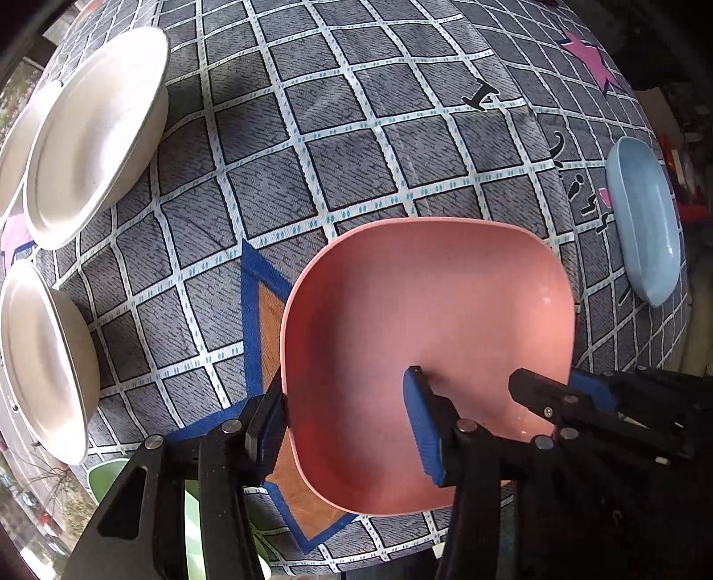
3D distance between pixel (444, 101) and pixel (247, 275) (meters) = 0.169
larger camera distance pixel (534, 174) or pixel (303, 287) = pixel (534, 174)
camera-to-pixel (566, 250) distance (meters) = 0.154
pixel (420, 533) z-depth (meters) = 0.172
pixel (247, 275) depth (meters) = 0.147
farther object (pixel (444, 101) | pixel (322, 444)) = pixel (444, 101)
